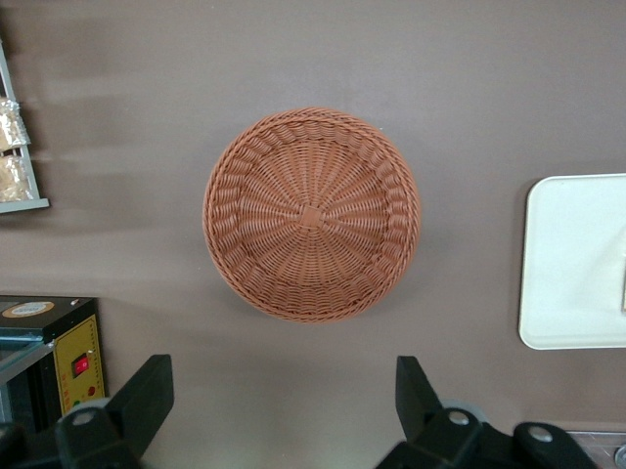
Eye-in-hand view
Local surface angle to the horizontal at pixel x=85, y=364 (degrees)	88
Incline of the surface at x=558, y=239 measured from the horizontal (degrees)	0
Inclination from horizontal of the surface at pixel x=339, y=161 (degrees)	1
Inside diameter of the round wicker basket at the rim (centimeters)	27.5
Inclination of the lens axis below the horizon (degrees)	79
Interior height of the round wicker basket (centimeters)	4.6
